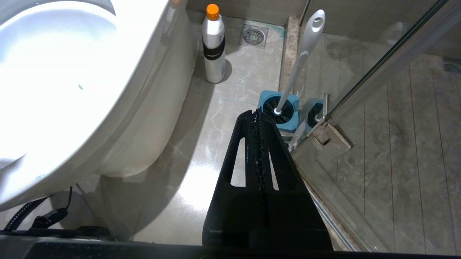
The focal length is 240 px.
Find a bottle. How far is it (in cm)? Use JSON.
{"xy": [213, 43], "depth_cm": 64.2}
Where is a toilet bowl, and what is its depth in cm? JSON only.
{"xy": [71, 71], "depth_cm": 49.7}
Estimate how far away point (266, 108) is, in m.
0.618
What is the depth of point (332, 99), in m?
0.407
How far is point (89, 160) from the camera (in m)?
0.360
